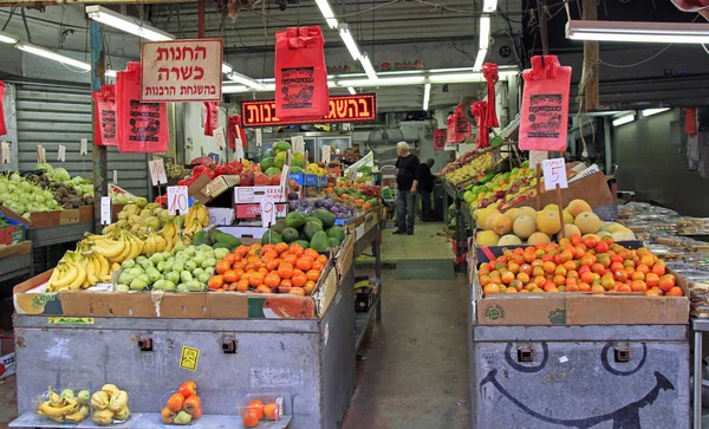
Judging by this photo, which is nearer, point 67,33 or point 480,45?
point 480,45

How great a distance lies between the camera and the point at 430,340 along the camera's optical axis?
20.7ft

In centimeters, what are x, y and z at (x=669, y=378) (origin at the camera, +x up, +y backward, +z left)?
(-89, -324, -171)

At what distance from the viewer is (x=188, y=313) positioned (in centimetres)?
360

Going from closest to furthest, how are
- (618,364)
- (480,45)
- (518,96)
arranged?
(618,364) → (480,45) → (518,96)

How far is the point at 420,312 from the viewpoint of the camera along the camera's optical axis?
7.51 m

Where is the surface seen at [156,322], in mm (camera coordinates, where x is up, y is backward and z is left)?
(-653, -3629, 1202)

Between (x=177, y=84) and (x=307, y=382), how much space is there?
3.71 metres

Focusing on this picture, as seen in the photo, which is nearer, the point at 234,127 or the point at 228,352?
the point at 228,352

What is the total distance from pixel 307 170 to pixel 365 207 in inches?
34.4

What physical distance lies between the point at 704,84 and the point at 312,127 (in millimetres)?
13094

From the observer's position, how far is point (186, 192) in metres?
4.48

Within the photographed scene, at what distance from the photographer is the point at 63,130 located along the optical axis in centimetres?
1124

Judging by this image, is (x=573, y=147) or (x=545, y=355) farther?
(x=573, y=147)

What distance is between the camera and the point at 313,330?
3.47 metres

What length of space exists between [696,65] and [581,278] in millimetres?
8030

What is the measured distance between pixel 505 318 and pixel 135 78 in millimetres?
4719

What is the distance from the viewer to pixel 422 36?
1232cm

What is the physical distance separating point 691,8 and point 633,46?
790cm

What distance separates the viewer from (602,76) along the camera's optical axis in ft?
32.3

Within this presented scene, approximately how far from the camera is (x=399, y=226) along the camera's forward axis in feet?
47.3

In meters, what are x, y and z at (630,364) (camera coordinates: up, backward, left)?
(-0.82, -3.28, -1.51)

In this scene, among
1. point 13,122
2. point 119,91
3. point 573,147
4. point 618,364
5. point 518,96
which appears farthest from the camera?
point 573,147
